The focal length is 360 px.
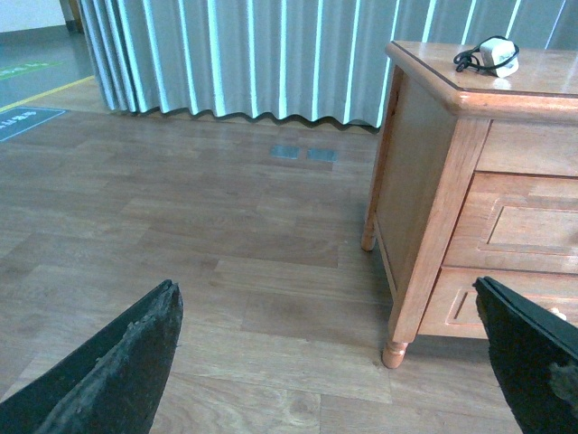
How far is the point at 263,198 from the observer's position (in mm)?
1226

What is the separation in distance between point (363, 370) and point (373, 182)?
430 mm

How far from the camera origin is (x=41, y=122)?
1.80 meters

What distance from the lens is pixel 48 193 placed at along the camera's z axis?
3.935 ft

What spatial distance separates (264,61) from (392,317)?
147.7 centimetres

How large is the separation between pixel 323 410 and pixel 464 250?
0.35 m

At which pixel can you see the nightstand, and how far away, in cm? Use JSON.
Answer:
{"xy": [411, 181], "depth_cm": 58.5}

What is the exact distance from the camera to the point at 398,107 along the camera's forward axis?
70.5 cm

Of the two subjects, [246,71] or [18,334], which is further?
[246,71]

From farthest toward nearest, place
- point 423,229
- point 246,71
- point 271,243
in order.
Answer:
point 246,71 → point 271,243 → point 423,229

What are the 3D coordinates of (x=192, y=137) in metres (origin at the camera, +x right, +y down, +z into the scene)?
(-0.452, -0.398, 1.691)

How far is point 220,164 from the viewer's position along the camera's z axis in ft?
4.77

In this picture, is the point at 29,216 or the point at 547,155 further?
the point at 29,216

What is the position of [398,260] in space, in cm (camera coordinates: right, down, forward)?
(19.7, 6.9, 64.5)

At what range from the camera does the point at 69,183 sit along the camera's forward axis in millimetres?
1273

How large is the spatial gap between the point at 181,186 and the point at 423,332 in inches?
37.66

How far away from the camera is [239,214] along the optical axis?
1.13 m

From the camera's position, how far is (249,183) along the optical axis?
130.8 cm
